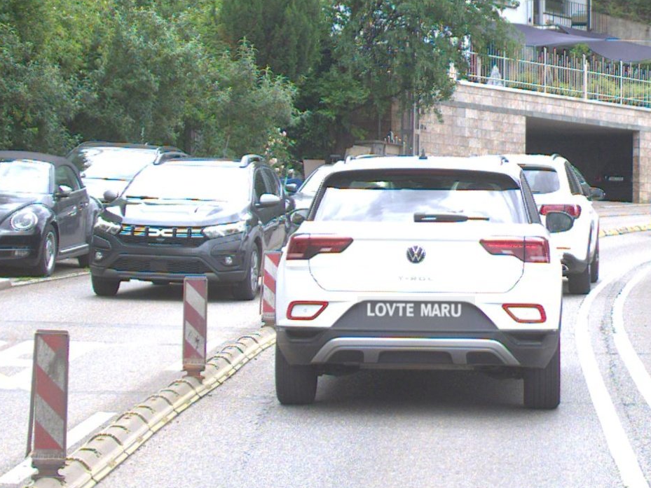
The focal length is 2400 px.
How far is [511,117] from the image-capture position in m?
64.2

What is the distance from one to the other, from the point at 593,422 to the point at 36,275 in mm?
14765

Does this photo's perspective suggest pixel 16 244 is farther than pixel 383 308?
Yes

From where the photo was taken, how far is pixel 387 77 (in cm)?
5736

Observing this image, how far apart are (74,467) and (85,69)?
30.4 metres

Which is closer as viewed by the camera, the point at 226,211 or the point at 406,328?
the point at 406,328

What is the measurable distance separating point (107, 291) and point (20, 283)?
96cm

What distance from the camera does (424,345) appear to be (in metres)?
13.8

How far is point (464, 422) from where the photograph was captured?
14.2 m

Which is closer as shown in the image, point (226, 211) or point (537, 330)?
point (537, 330)

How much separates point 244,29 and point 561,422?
3624 cm

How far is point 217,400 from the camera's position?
595 inches

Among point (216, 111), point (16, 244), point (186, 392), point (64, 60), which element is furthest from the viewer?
point (216, 111)

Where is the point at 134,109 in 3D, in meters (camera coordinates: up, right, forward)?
(2.31, -3.31, 41.69)

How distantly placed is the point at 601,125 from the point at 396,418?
5755cm

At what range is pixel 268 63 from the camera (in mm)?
47908

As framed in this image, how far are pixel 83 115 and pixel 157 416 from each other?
86.8 ft

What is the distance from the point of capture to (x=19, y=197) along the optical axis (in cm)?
2911

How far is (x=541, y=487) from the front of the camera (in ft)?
38.0

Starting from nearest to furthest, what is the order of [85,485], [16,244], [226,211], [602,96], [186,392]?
[85,485], [186,392], [226,211], [16,244], [602,96]

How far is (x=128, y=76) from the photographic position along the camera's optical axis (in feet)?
139

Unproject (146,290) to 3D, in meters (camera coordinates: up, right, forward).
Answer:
(-0.51, -1.98, 26.79)

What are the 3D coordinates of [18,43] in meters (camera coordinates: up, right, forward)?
(2.97, -4.56, 35.93)
